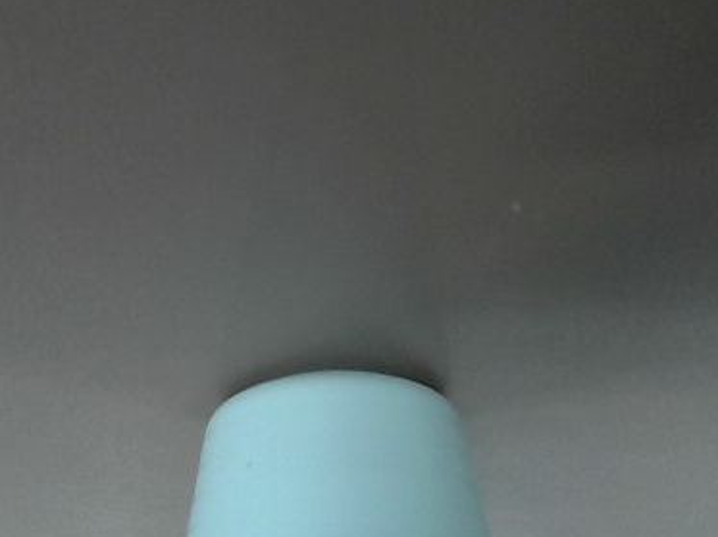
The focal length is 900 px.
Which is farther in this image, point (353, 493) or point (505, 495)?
point (505, 495)

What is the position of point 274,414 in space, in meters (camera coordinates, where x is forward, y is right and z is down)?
(0.179, -0.017, 0.029)

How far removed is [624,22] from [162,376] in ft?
0.392

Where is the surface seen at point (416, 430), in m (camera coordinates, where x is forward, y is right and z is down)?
(0.179, 0.012, 0.032)

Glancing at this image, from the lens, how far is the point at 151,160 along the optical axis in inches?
4.75

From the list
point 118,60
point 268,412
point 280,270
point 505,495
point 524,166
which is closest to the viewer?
point 118,60

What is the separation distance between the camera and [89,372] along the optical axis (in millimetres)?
181

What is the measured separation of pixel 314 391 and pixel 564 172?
7.5 cm

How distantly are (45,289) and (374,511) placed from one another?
0.071m

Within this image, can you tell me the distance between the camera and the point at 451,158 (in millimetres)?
124

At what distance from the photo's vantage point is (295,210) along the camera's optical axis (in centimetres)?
13.3

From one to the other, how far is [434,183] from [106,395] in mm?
99

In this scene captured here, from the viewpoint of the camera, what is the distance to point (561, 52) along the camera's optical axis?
0.107 metres

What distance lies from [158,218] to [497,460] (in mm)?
145

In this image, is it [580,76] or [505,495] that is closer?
[580,76]

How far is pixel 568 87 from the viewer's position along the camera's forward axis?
4.43 inches

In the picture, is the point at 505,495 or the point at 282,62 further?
the point at 505,495

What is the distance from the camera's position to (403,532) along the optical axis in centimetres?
16.4

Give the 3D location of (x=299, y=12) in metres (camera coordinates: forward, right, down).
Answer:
(0.099, -0.007, -0.028)

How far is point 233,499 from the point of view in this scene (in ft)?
0.564

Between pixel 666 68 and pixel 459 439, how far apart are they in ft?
0.335

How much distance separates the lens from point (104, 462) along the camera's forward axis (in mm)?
232

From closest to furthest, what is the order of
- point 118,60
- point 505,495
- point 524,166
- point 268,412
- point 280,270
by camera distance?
point 118,60 < point 524,166 < point 280,270 < point 268,412 < point 505,495
